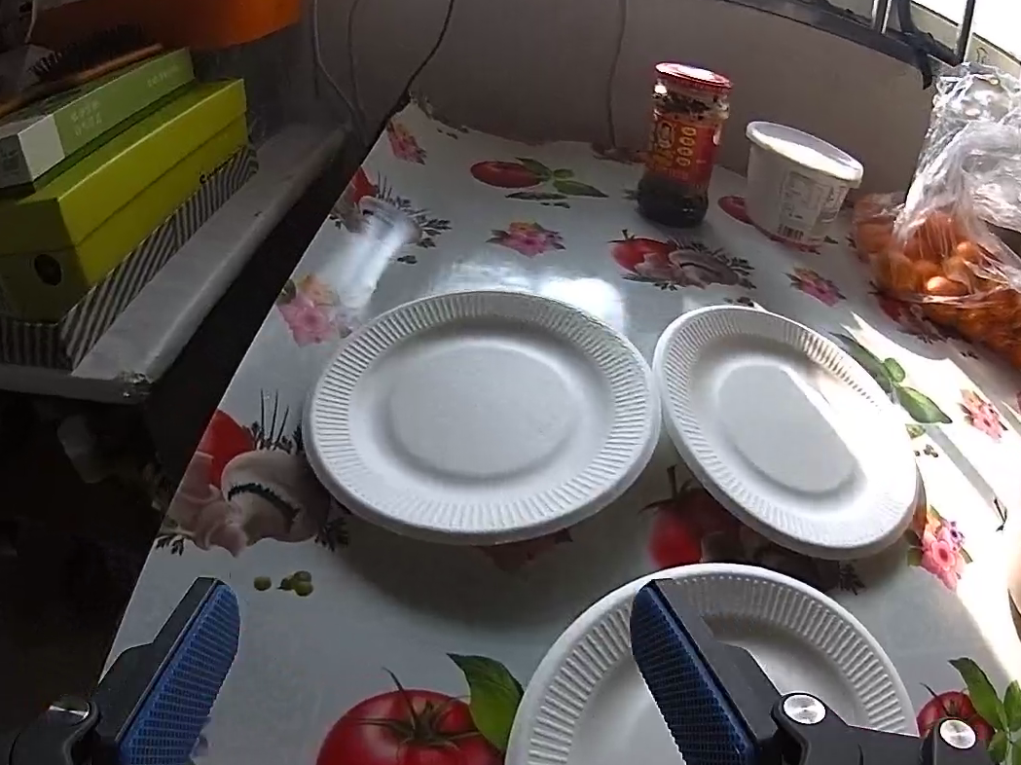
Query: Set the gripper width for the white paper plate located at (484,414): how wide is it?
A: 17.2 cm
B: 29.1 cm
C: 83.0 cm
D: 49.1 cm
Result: A
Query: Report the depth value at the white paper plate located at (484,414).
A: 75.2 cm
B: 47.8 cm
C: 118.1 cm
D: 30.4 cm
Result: D
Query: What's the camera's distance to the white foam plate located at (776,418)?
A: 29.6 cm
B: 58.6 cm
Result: A
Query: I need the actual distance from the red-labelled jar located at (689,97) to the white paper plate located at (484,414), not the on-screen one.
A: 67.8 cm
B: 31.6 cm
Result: B
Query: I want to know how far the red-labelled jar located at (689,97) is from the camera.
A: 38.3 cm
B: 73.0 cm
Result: A
